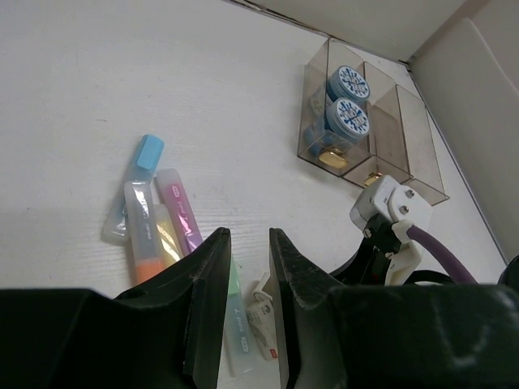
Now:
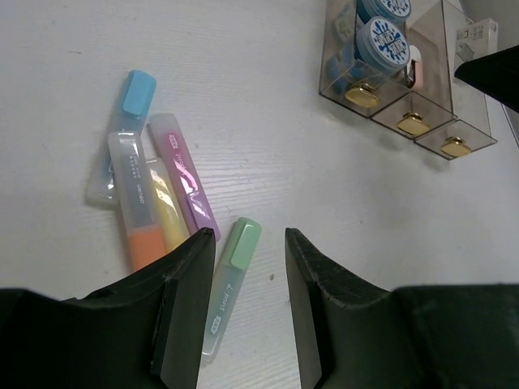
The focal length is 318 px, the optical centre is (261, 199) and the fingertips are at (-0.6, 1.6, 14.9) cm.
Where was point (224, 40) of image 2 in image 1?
[219, 112]
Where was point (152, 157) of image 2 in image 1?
[157, 204]
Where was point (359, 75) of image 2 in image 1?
[330, 142]
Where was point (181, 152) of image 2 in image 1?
[182, 200]
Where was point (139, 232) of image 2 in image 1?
[145, 263]
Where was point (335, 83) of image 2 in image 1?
[310, 148]
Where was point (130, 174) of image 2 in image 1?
[141, 215]
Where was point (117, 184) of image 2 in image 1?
[130, 223]
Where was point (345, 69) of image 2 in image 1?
[318, 137]
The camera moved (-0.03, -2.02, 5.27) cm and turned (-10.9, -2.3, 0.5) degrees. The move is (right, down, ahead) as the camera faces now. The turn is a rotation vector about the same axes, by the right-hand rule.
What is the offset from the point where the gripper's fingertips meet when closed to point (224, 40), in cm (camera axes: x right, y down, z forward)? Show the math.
Same point in image 1: (219, 112)
Lens distortion: small
Corrected for the turn = (219, 112) rotated by (10.9, 2.3, -0.5) degrees = (228, 43)
Disparity in x = 228 - 224 = 4 px, too small to triangulate
Depth by eye ≈ 33.5 cm
Right of the camera ≈ -4.0 cm
Down from the camera ≈ -16.9 cm
From the fingertips = (right, down, depth) - fingertips = (-4.0, -16.9, 33.5) - (-0.6, 1.6, 14.9) = (-3.4, -18.5, 18.6) cm
Would closing now pinch that exact spot? no
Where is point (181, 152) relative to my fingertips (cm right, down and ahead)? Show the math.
Same point in image 1: (182, 200)
Lens distortion: small
Corrected for the turn = (182, 200) rotated by (10.9, 2.3, -0.5) degrees = (194, 140)
Disparity in x = 194 - 181 = 13 px
Pixels from centre = 194 - 261 = -67 px
Depth = (focal length · move right - pixels from centre · move ahead) / disparity = (318 · (-0.03) - (-67) · 5.27) / 13 = (-9.54 - (-353.09)) / 13 = 343.55 / 13 = 26.4 cm
Right of the camera = (x - centre x) · depth / focal length = (181 - 261) · 26.4 / 318 = -6.6 cm
Down from the camera = (y - centre y) · depth / focal length = (152 - 199) · 26.4 / 318 = -3.9 cm
From the fingertips = (right, down, depth) - fingertips = (-6.6, -3.9, 26.4) - (-0.6, 1.6, 14.9) = (-6.0, -5.5, 11.5) cm
Would closing now pinch that exact spot? no
